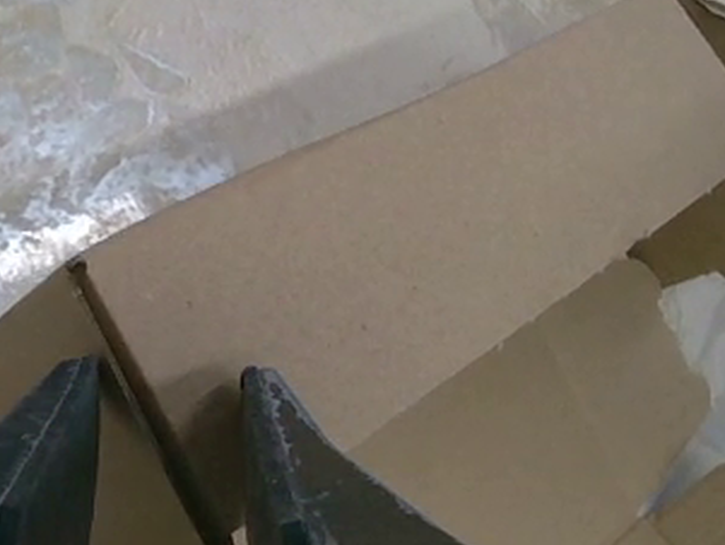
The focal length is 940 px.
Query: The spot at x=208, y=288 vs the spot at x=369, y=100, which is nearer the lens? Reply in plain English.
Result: The nearer to the camera, of the spot at x=208, y=288 and the spot at x=369, y=100, is the spot at x=208, y=288.
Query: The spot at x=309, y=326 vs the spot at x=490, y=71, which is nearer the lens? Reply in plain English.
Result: The nearer to the camera, of the spot at x=309, y=326 and the spot at x=490, y=71, is the spot at x=309, y=326.
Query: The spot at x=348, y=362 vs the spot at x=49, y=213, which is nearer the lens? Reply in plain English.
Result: The nearer to the camera, of the spot at x=348, y=362 and the spot at x=49, y=213, is the spot at x=348, y=362.
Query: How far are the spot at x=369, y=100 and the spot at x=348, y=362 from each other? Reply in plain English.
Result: The spot at x=348, y=362 lies at a distance from the spot at x=369, y=100 of about 158 mm.
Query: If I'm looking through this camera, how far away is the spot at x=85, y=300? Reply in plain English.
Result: From where the picture was taken, the spot at x=85, y=300 is about 144 mm away.
